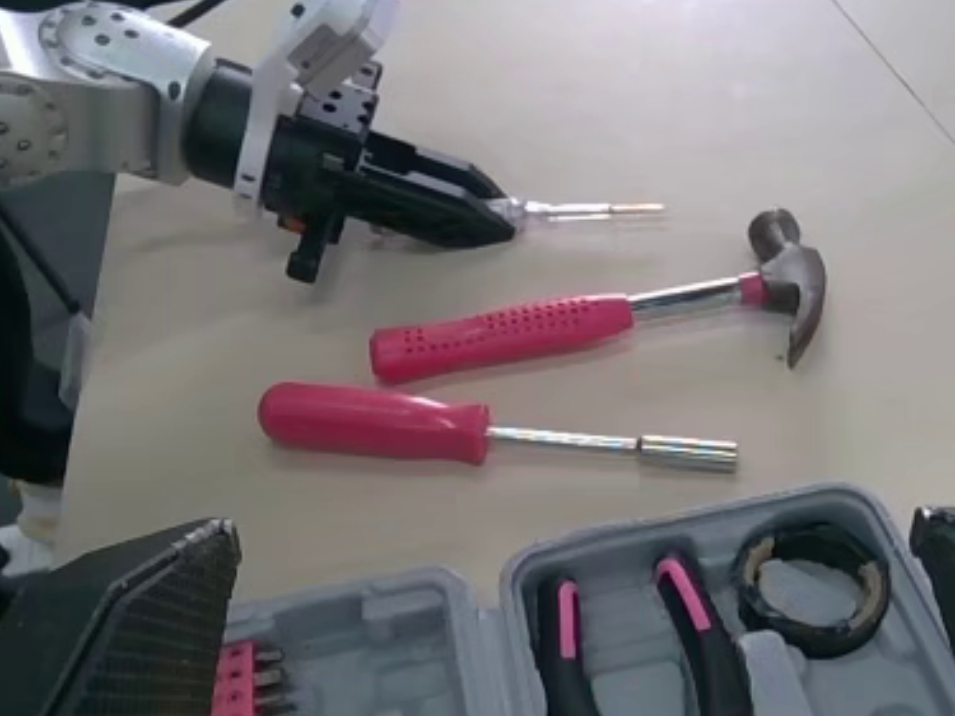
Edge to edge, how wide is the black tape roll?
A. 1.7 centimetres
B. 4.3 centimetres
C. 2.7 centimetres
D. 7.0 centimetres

B

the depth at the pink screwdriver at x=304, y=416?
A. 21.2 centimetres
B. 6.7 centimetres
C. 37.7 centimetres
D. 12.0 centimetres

C

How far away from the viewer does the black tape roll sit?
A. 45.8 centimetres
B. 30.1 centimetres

B

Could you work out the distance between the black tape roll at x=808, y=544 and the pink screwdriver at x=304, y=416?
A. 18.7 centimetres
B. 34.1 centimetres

A

